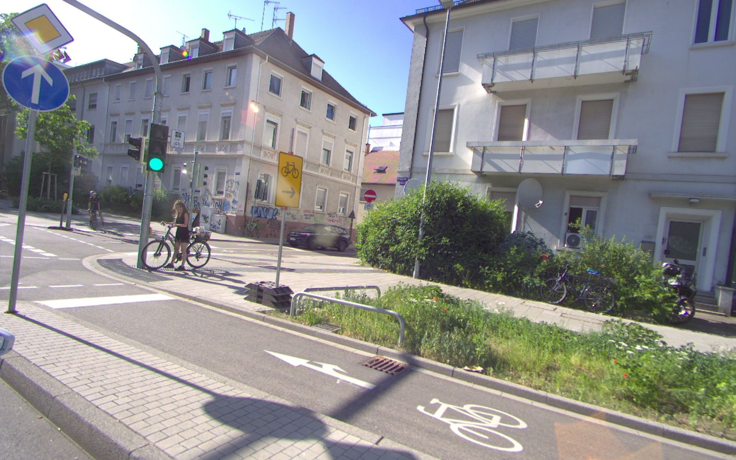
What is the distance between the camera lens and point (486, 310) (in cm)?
781

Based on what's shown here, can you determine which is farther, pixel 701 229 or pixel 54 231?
pixel 54 231

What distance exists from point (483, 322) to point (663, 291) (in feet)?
19.7

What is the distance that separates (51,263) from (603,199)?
1718 cm

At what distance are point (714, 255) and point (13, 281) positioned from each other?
18507 millimetres

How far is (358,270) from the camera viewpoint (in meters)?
13.3

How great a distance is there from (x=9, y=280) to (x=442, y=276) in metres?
10.2

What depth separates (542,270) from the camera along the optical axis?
10.7 metres

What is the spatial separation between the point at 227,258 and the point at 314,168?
17.4m

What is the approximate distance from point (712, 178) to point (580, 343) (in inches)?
429

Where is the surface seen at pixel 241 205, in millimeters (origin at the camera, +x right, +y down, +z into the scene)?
(-8445, -2205, 24912)

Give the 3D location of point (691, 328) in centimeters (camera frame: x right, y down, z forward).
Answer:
(784, 207, 922)

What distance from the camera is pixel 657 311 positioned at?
912 centimetres

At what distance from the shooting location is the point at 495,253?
40.1 ft

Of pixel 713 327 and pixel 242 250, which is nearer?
pixel 713 327

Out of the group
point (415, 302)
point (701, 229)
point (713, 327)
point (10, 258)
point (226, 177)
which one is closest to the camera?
point (415, 302)

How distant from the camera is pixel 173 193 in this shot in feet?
93.2

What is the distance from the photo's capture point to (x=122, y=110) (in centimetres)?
3290

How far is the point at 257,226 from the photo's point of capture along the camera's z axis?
83.6 ft

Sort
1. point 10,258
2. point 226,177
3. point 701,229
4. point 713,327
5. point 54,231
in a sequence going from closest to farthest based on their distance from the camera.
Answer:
point 10,258, point 713,327, point 701,229, point 54,231, point 226,177

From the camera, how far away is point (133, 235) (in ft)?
59.2

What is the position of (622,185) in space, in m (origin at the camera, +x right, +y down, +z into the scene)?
(9.22, -1.91, 13.80)

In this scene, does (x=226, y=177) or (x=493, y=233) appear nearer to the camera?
(x=493, y=233)
